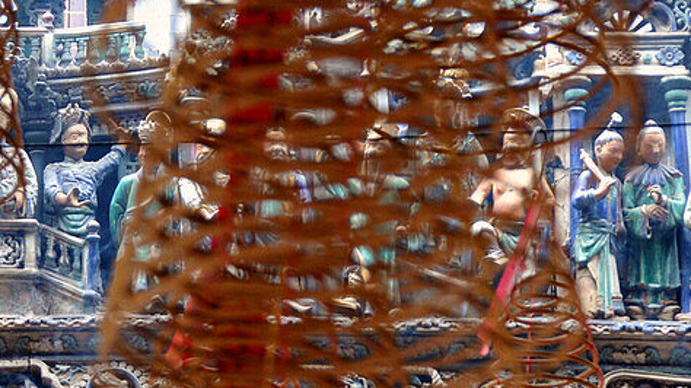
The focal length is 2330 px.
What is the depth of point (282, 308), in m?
1.81
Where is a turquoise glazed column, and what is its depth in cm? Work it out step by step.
Pixel: (682, 159)
Endpoints: (678, 76), (687, 308)
Span in the image = sqrt((687 - 678)^2 + (308 - 76)^2) = 232 px
Real span: about 43.2 cm
Distance = focal length * real span / span in the image = 2330 * 43.2 / 232 = 433.9 cm
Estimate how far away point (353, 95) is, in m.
1.80
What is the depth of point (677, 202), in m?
4.26
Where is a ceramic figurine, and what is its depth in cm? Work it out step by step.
Pixel: (599, 225)
Endpoints: (596, 315), (611, 117)
Span in the image = sqrt((611 - 596)^2 + (315 - 117)^2) = 199 px
Real span: about 35.9 cm
Distance = focal length * real span / span in the image = 2330 * 35.9 / 199 = 420.3 cm
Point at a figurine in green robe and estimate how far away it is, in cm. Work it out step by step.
Pixel: (652, 229)
Endpoints: (652, 121), (652, 318)
Span in the image = 318 - 121 = 197 px
Real span: about 35.8 cm
Distance = focal length * real span / span in the image = 2330 * 35.8 / 197 = 423.4 cm
